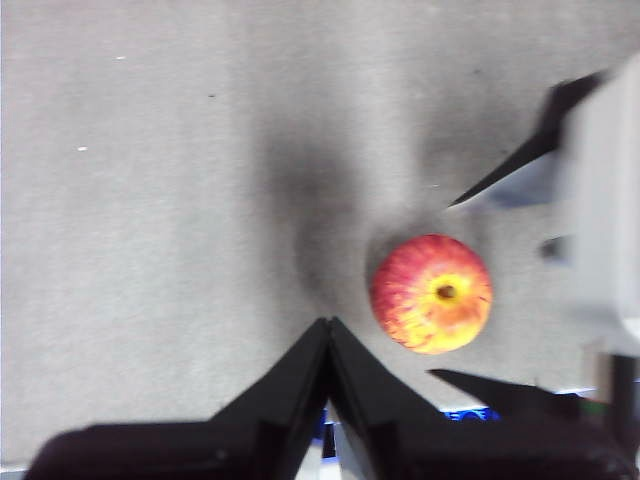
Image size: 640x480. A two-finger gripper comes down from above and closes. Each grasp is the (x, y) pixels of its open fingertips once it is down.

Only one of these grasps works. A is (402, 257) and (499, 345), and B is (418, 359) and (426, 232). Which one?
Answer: B

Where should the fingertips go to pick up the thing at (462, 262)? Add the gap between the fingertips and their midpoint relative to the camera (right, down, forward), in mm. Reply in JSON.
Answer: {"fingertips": [[403, 235], [445, 358]], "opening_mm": 90, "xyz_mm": [68, 39, 321]}

